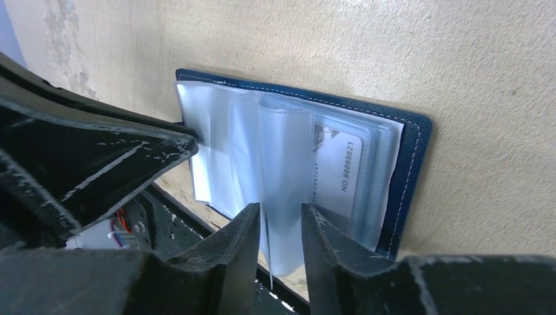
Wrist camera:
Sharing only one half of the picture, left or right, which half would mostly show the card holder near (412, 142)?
right
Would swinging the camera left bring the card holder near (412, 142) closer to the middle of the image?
no
